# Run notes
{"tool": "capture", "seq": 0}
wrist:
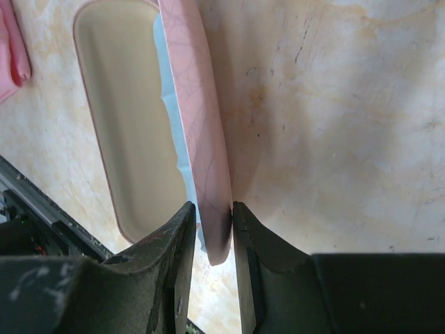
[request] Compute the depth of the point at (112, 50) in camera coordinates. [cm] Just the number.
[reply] 17.4
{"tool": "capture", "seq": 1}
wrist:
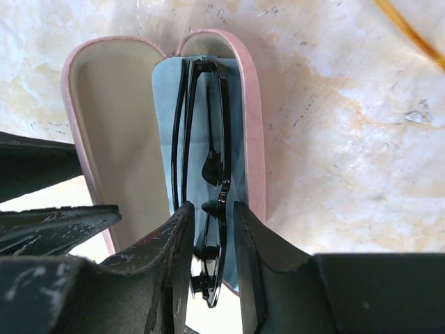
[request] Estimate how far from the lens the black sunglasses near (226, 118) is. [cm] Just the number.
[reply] 13.0
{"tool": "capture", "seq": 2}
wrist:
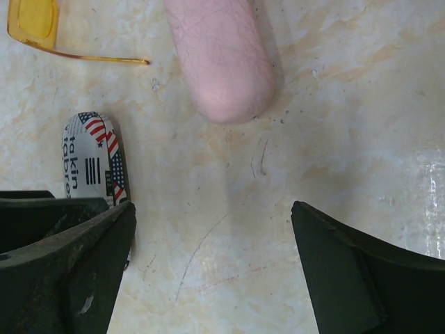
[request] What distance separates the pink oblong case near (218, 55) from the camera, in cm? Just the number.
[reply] 18.1
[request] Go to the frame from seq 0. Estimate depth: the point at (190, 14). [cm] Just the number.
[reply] 12.5
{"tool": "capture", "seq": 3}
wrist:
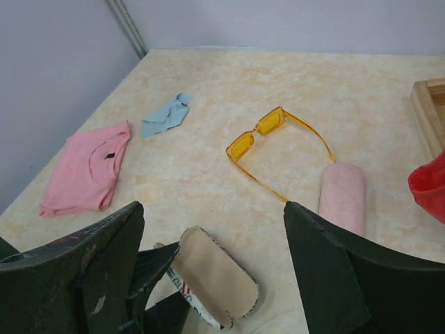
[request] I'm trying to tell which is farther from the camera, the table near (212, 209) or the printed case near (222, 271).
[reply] table
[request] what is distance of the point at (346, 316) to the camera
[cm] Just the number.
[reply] 7.8
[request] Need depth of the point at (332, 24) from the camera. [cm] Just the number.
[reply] 59.9
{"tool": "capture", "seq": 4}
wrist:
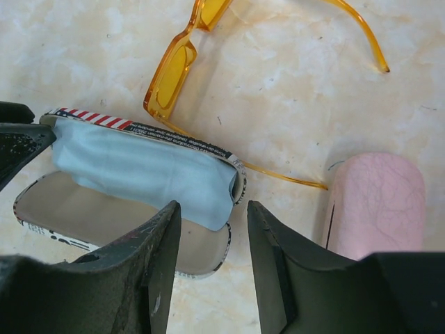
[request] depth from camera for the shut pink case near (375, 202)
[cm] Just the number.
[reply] 18.0
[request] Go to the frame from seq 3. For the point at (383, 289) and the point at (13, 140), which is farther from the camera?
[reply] point at (13, 140)
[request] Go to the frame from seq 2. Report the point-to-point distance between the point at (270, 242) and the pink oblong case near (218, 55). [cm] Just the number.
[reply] 14.0
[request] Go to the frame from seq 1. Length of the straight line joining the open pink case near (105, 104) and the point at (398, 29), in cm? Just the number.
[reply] 14.6
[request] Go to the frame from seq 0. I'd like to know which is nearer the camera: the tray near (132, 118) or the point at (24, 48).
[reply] tray near (132, 118)
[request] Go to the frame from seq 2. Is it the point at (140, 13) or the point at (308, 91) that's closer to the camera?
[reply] point at (308, 91)
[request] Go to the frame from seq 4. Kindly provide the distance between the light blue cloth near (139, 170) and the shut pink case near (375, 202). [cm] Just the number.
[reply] 16.8
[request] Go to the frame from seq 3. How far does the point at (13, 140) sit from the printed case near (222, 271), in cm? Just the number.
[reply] 65.5
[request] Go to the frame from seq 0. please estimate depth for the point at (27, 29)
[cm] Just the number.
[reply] 29.4
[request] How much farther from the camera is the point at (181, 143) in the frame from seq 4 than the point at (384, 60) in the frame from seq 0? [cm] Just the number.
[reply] 6.7
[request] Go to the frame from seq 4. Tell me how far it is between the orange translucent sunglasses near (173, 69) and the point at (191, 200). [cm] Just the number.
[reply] 10.3
